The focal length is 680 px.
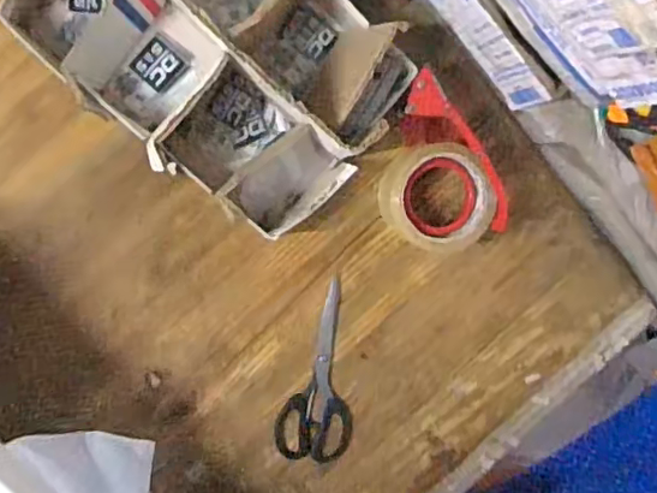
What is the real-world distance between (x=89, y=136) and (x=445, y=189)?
1.159ft

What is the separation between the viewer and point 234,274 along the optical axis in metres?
0.67

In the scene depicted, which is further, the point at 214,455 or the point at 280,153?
the point at 214,455

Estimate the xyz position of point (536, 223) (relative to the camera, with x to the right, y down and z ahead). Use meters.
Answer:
(0.220, -0.025, 0.721)

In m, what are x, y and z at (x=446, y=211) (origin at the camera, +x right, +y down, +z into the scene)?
(0.121, -0.036, 0.700)

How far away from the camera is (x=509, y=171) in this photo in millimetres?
706

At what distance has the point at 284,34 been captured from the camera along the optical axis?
647mm

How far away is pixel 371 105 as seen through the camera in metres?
0.63

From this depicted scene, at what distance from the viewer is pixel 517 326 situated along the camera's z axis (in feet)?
2.39

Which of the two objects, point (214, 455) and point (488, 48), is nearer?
point (488, 48)

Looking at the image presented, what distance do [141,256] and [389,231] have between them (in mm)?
248

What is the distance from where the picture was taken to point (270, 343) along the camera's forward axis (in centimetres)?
68.4

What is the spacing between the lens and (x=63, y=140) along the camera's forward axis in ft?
2.09

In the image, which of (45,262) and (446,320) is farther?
(446,320)

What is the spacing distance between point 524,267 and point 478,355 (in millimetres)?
105

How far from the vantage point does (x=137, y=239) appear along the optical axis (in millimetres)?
652

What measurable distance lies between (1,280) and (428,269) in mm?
419

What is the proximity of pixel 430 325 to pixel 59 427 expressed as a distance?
1.253ft

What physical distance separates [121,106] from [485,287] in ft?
1.34

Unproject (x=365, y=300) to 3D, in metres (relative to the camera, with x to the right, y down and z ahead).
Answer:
(0.038, 0.055, 0.694)

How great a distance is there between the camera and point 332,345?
2.263ft
